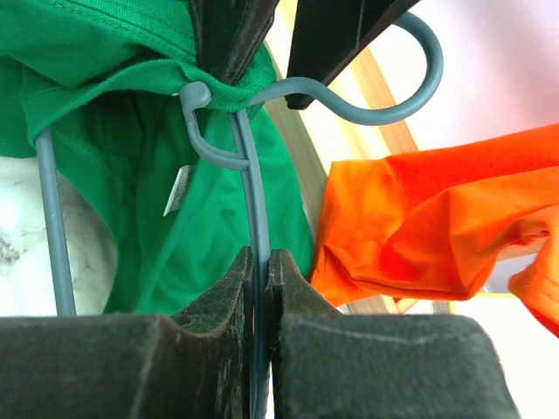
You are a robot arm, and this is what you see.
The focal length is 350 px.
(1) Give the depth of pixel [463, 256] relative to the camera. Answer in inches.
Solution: 9.0 in
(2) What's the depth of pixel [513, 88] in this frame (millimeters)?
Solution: 526 mm
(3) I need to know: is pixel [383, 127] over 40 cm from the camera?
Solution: yes
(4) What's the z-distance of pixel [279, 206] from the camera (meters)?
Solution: 0.372 m
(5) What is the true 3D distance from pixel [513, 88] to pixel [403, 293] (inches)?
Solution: 17.4 in
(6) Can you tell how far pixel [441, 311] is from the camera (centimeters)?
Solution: 50.2 cm
